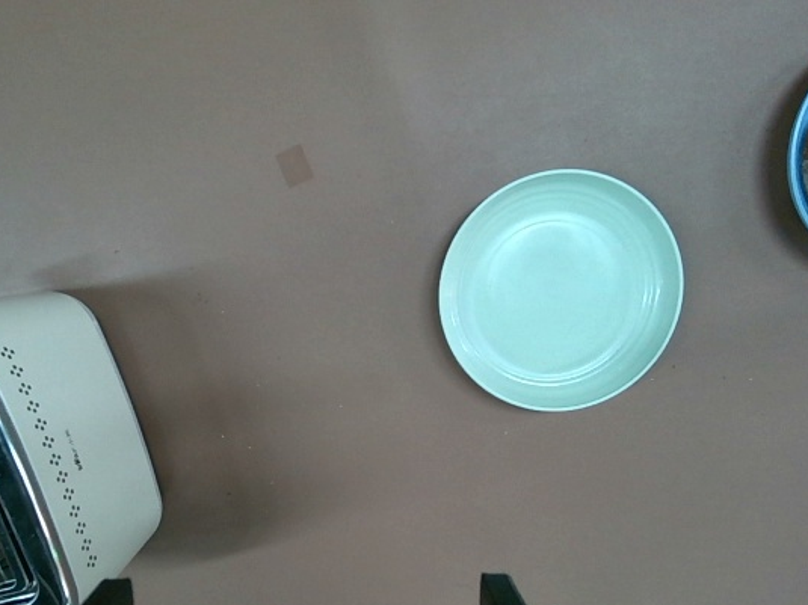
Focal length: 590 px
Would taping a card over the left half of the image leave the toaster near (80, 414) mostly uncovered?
No.
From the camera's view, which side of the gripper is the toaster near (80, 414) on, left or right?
Left.
